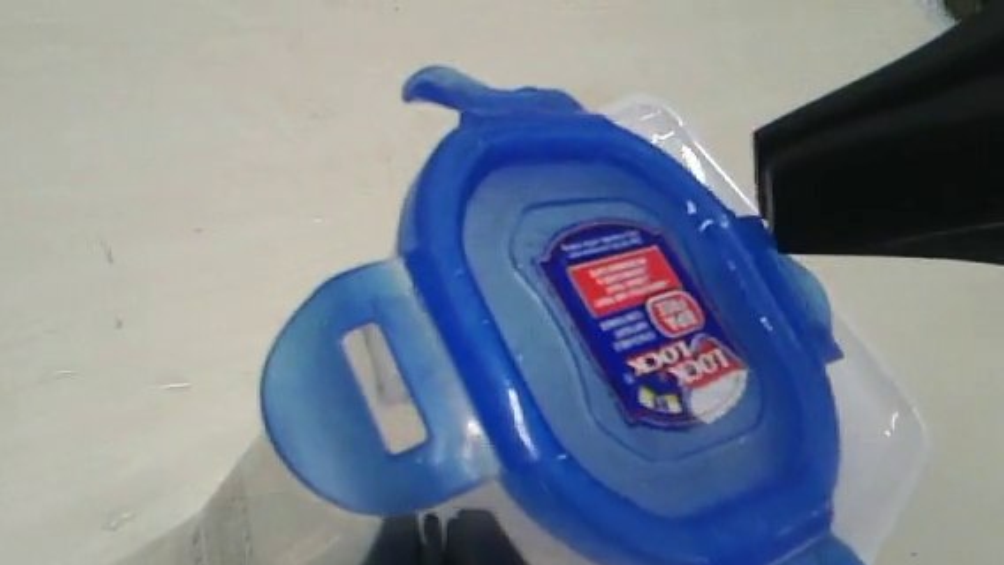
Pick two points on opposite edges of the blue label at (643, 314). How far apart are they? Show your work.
Real size ≈ 4.0 cm
Opposite edges: (590, 222), (705, 423)
Apparent size = sqrt((705 - 590)^2 + (423 - 222)^2) = 232 px
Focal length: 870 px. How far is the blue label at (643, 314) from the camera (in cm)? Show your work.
Distance = focal length * real size / apparent size = 870 * 4.0 / 232 = 15.0 cm
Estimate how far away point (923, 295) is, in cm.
58.5
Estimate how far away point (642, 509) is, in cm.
13.1
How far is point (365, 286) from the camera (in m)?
0.129
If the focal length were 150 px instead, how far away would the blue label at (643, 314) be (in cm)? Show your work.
Distance = focal length * real size / apparent size = 150 * 4.0 / 232 = 2.6 cm
